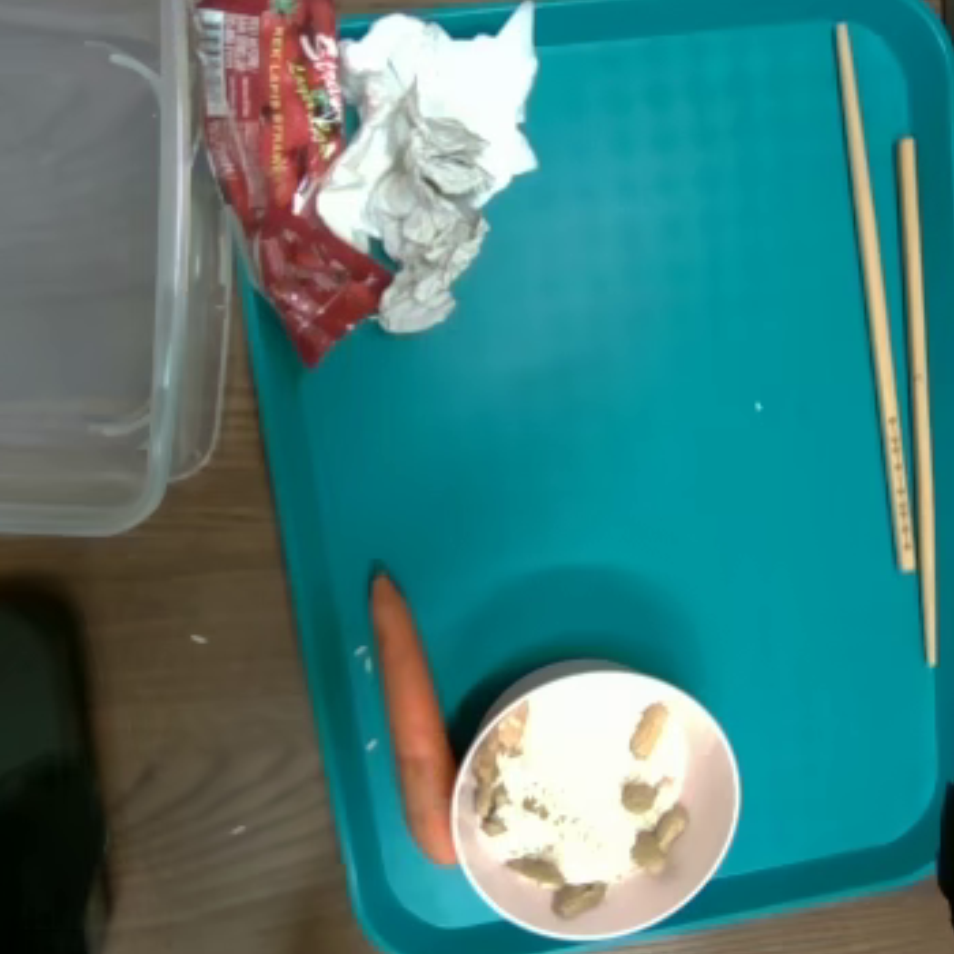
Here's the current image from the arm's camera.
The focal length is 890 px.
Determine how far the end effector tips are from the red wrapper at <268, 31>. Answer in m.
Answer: Approximately 0.304m.
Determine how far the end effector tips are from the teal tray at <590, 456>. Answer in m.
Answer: Approximately 0.294m.
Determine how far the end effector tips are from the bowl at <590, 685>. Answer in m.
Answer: Approximately 0.301m.
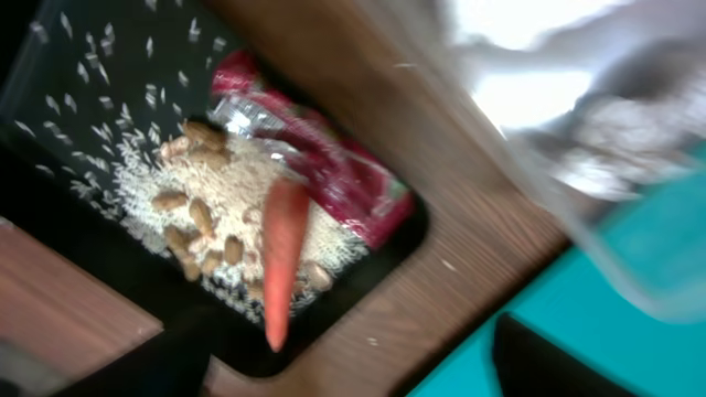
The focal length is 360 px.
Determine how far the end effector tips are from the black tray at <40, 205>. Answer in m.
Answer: Approximately 0.273m.
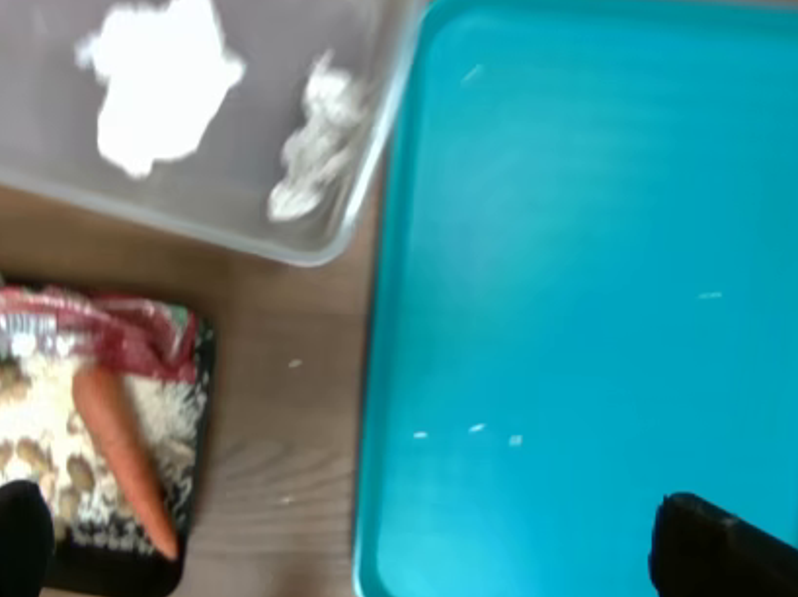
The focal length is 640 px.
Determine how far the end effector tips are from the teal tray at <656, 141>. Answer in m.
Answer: Approximately 0.371m.
